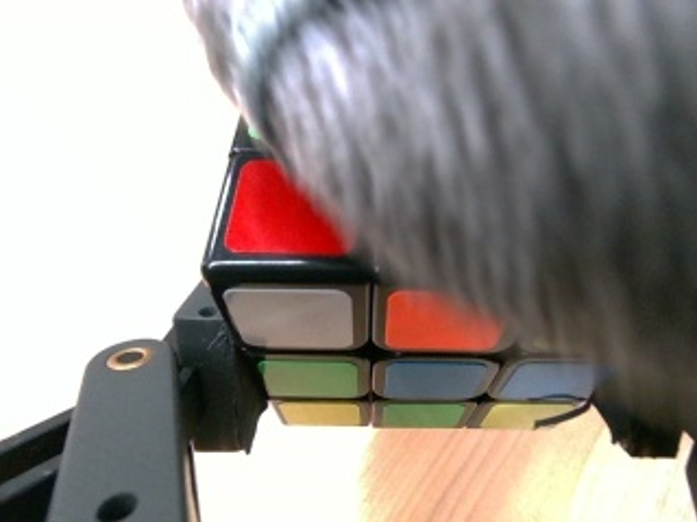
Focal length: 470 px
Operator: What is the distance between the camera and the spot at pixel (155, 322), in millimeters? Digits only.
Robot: 186
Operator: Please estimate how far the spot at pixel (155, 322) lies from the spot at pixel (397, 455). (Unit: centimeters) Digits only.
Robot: 10.5
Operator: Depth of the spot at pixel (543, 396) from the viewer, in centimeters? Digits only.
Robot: 9.0
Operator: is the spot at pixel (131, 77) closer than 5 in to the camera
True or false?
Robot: False.
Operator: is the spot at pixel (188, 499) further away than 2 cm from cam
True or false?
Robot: True.
